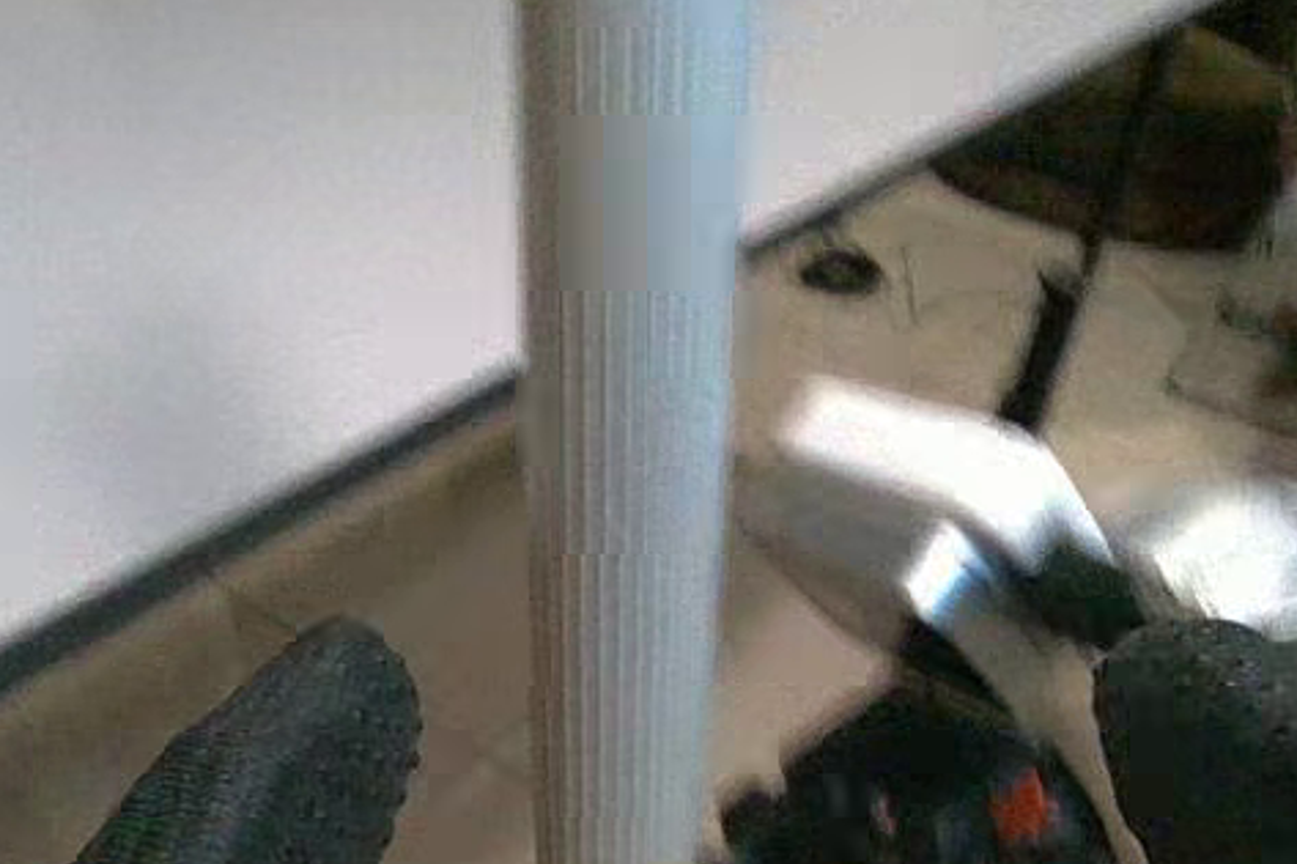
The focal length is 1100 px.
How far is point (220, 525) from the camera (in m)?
0.313
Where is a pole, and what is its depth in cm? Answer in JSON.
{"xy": [632, 23], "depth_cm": 8.1}
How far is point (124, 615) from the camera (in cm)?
28.8
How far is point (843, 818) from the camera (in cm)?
19.0
